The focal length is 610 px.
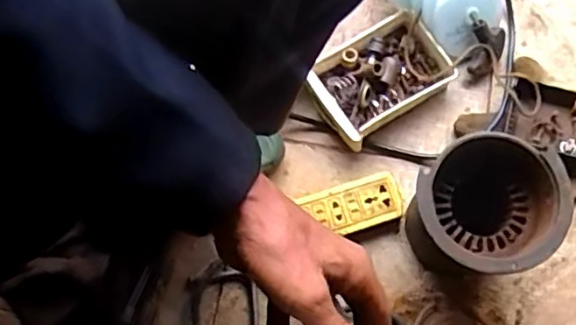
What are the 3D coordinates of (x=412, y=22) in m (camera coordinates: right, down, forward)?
(0.166, -0.187, 0.802)

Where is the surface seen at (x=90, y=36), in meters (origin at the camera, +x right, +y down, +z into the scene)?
(-0.109, -0.070, 0.346)

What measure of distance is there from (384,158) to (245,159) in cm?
45.9

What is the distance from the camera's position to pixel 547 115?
0.766 meters

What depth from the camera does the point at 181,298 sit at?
2.482ft

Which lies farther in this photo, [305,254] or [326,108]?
[326,108]

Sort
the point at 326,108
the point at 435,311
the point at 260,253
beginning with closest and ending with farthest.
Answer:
the point at 260,253
the point at 435,311
the point at 326,108

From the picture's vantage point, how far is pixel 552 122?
0.764 m

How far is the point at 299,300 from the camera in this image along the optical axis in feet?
1.171

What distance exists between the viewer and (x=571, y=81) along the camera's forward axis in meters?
0.804

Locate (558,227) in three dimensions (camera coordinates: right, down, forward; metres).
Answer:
(0.259, 0.062, 0.571)

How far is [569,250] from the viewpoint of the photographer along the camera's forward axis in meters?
0.746

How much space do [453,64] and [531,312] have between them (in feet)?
1.068

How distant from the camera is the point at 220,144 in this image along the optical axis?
356 millimetres

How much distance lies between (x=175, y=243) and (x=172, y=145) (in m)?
0.444

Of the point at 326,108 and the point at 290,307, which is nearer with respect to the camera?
the point at 290,307

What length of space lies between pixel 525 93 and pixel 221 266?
0.447m

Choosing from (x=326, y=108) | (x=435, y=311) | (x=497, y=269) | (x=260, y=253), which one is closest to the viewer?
(x=260, y=253)

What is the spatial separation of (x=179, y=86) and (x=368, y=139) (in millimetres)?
473

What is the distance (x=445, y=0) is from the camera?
77.6cm

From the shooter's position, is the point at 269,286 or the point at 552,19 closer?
the point at 269,286

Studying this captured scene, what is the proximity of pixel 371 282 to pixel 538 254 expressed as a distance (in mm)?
250

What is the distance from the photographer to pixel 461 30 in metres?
0.790
